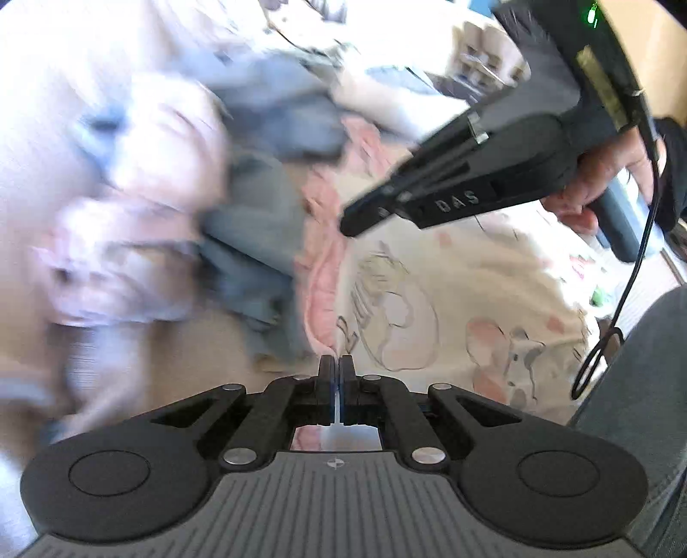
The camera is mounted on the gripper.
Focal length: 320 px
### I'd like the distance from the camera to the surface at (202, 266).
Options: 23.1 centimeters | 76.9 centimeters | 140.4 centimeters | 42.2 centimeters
23.1 centimeters

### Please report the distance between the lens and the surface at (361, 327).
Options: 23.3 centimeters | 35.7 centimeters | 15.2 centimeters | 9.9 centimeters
23.3 centimeters

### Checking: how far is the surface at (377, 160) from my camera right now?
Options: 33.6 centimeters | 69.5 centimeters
33.6 centimeters

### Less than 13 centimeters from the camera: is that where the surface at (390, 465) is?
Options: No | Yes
Yes

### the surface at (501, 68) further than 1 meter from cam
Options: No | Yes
Yes

